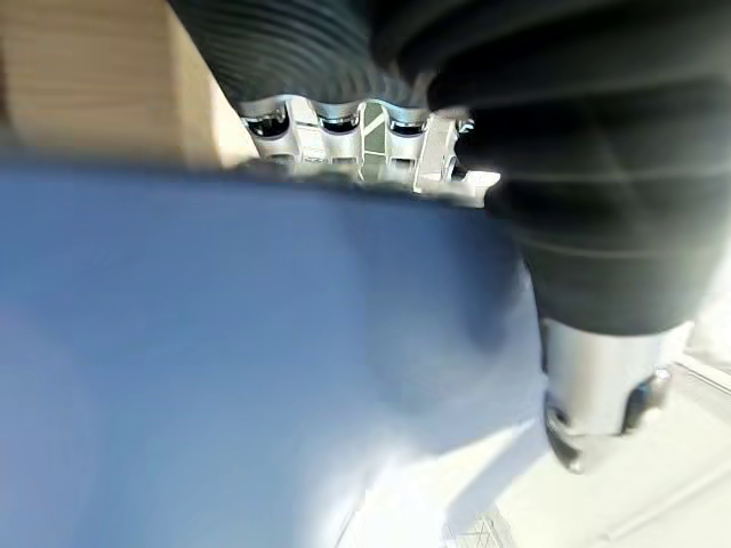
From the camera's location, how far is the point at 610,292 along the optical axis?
0.076m

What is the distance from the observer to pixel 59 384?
0.078 meters

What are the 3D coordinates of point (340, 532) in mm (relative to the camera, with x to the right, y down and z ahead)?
(-14, 102, 152)

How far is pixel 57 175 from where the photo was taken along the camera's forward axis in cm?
6.5

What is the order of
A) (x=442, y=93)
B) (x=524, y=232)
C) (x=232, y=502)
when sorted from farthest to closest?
(x=232, y=502) > (x=524, y=232) > (x=442, y=93)

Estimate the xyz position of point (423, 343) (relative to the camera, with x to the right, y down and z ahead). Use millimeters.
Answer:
(14, 14, 104)

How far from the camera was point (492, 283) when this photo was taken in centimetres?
10.4

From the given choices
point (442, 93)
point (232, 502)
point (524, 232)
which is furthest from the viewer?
point (232, 502)

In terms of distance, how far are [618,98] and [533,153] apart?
0.66 inches

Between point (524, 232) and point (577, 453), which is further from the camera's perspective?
point (577, 453)

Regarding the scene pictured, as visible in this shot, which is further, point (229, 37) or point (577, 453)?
point (577, 453)

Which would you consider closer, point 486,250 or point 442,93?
point 442,93

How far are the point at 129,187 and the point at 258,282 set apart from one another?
31mm

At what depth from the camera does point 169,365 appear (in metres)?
0.078

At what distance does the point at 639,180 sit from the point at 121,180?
0.097 metres

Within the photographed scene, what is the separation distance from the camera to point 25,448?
7.7 centimetres

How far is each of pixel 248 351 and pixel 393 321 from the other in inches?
1.43

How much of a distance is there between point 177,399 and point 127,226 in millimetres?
38

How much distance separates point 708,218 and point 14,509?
13.9cm

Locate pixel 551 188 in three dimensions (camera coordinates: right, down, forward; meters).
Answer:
(0.038, -0.023, 0.077)

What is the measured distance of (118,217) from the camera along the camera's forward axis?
72 millimetres

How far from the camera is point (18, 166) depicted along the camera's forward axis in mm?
62

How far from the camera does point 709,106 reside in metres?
0.049
